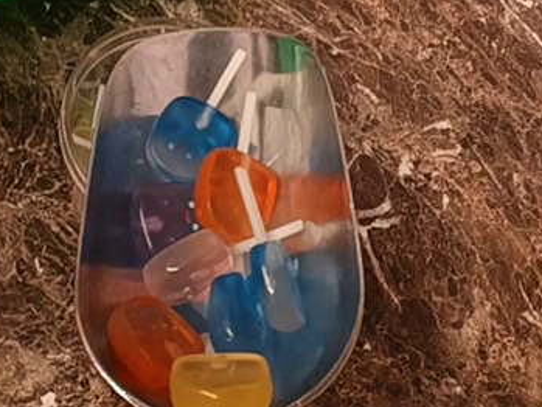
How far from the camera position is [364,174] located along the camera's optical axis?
27.7cm

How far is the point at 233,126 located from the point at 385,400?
0.174 meters

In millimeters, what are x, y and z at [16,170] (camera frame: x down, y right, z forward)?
(-14, -113, 218)

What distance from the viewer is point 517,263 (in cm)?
29.6

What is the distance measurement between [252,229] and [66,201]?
135 millimetres

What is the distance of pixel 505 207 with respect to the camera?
306 mm

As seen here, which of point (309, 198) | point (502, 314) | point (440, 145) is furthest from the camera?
point (440, 145)

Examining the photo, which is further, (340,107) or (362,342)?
(340,107)

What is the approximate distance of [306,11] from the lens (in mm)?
301

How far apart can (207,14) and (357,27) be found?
0.094 meters

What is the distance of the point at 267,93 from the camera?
0.435 feet

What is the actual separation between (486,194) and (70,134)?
235 mm

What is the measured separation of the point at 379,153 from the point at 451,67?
0.310 feet

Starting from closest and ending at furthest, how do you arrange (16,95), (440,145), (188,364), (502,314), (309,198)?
(188,364) < (309,198) < (16,95) < (502,314) < (440,145)

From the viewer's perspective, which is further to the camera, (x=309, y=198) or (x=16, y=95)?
(x=16, y=95)

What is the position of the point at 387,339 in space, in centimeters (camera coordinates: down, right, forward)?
(6.7, 5.8, 25.3)

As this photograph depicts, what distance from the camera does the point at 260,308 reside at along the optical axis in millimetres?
109

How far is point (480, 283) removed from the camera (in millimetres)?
282

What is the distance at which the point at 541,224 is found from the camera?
31.3 centimetres

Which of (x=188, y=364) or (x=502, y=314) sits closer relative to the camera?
(x=188, y=364)

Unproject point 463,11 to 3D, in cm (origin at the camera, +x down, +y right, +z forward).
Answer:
(-13.6, 14.2, 35.2)

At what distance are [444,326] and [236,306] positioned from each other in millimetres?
191

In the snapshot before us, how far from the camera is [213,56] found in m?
0.133
